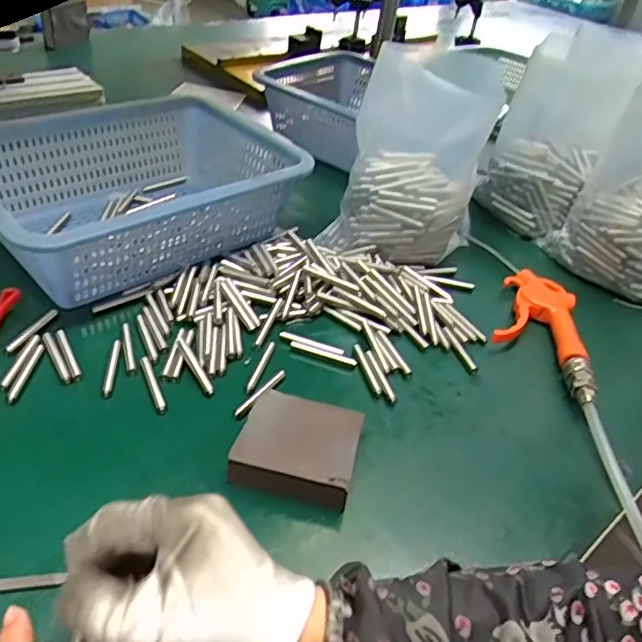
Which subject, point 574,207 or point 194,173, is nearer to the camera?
point 574,207

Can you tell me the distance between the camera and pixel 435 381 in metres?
0.507

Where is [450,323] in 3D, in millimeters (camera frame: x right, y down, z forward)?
(122, 2, 560)

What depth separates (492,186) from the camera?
73.8cm

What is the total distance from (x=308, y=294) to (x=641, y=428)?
388mm

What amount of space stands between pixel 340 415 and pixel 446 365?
0.143 m

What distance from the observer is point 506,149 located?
28.28 inches

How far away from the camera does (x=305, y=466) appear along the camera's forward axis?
38.8cm

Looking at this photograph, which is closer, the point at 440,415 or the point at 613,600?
the point at 613,600

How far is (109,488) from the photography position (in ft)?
1.290

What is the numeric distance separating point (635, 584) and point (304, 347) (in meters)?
0.304

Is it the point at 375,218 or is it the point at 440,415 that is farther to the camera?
the point at 375,218

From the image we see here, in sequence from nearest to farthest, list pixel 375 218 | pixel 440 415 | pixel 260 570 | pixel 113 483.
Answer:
pixel 260 570, pixel 113 483, pixel 440 415, pixel 375 218

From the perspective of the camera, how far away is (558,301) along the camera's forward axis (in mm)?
597

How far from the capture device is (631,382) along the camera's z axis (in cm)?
63.1

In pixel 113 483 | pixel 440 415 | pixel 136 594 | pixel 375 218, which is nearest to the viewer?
pixel 136 594

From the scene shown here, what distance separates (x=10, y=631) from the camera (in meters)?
0.275

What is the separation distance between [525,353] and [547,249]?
0.694 feet

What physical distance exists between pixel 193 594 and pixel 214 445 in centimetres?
17.7

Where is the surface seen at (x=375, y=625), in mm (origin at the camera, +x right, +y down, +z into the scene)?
(23, 131, 254)

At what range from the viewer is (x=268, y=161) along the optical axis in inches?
25.69

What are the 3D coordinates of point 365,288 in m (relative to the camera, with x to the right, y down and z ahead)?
(0.042, -0.031, 0.562)

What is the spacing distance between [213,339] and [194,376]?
4.3cm
